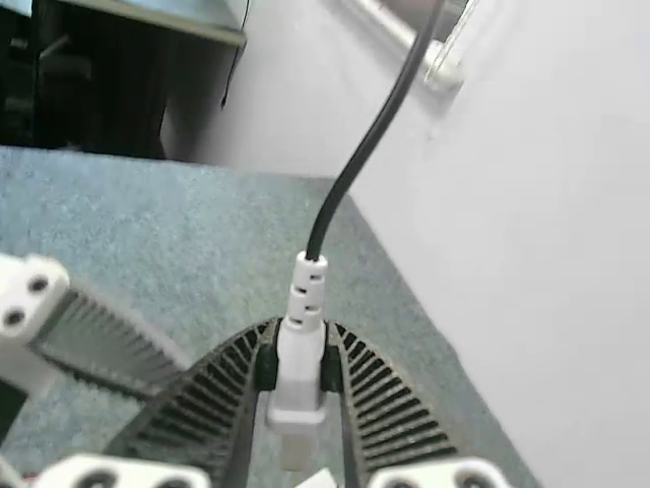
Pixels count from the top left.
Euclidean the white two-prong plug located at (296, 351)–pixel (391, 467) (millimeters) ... 38
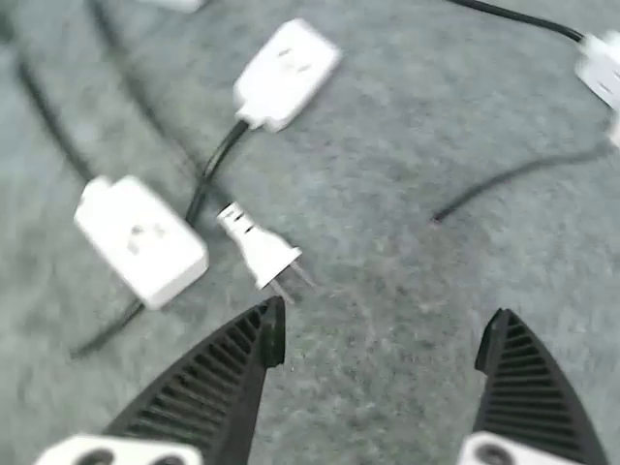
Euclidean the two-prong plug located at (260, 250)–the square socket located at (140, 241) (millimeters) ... 51
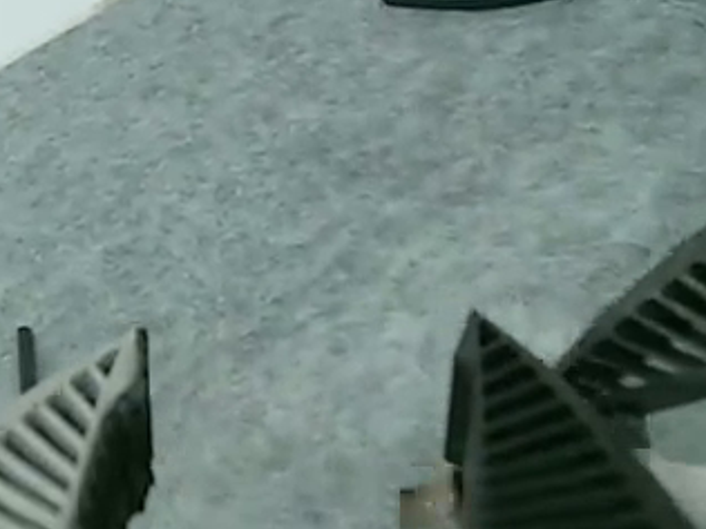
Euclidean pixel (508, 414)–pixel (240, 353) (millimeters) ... 201
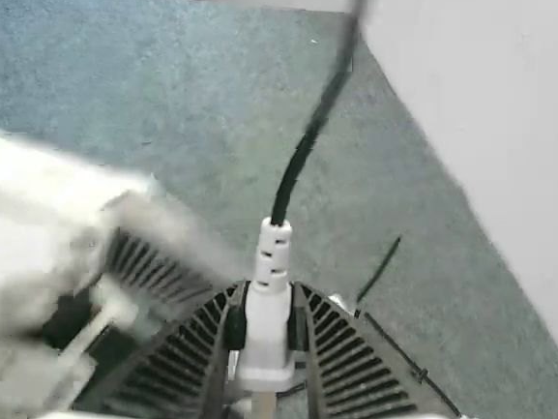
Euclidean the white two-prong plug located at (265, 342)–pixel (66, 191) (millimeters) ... 64
